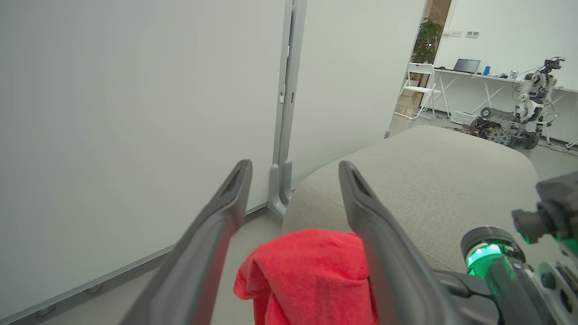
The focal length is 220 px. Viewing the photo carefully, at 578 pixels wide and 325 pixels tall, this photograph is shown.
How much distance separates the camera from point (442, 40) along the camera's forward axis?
3357 millimetres

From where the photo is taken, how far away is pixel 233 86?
0.586m

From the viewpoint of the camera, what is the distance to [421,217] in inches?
16.63

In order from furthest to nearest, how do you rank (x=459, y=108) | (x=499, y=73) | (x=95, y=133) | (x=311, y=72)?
(x=459, y=108) → (x=499, y=73) → (x=311, y=72) → (x=95, y=133)

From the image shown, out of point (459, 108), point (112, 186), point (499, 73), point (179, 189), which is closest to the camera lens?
point (112, 186)

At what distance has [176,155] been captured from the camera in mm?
542

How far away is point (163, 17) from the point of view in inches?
16.29

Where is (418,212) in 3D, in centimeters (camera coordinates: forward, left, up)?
(43.2, -25.7, -11.4)

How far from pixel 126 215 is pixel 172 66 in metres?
0.362

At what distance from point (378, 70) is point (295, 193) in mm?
876

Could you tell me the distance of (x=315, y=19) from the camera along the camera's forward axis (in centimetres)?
69.3

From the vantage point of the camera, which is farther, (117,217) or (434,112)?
(434,112)

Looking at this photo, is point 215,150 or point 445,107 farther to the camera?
point 445,107

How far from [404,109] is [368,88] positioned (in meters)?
2.957

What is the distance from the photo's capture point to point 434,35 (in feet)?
11.171

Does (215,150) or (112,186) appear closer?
(112,186)

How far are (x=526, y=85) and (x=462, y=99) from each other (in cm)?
86.1

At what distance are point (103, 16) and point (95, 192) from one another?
1.114 ft

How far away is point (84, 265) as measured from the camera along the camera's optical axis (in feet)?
1.565

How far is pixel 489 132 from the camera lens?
2614mm

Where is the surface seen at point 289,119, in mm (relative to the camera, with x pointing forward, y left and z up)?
(788, -4, 127)

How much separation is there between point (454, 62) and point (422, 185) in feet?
12.960

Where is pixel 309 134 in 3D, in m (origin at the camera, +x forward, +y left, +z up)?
(0.897, -0.083, 0.086)
